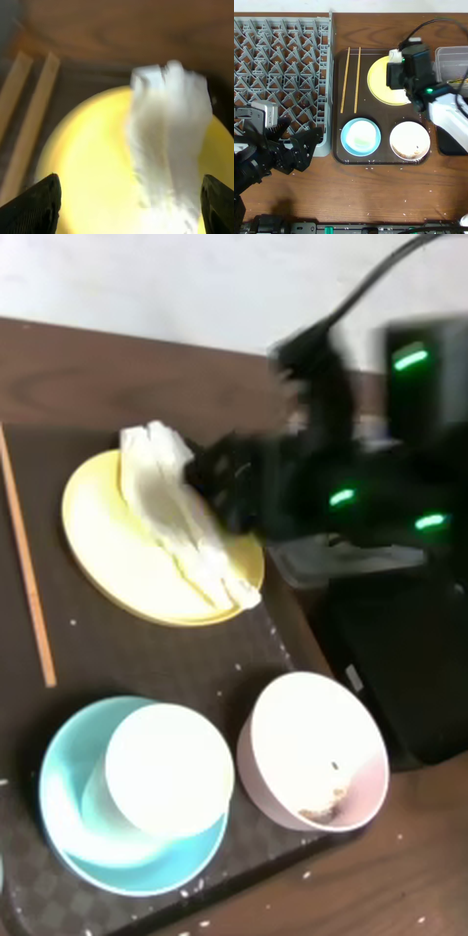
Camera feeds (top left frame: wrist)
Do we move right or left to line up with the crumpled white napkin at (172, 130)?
Confirmed: right.
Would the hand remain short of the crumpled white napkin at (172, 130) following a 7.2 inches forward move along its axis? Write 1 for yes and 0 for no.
0
